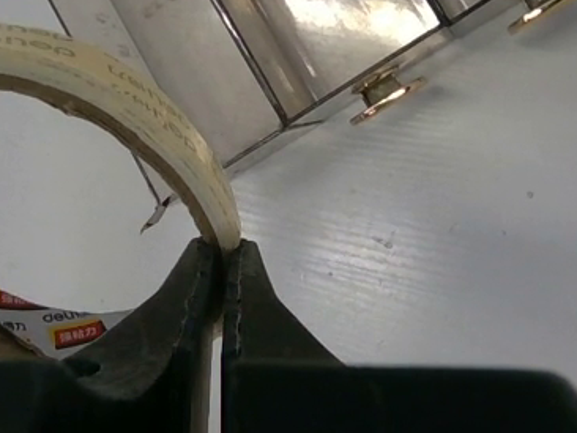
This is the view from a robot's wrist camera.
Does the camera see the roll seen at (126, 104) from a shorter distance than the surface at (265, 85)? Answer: Yes.
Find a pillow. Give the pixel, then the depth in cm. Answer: Not in frame.
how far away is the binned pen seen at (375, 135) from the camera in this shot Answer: Not in this picture.
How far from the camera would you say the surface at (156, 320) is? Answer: About 9.4 centimetres.
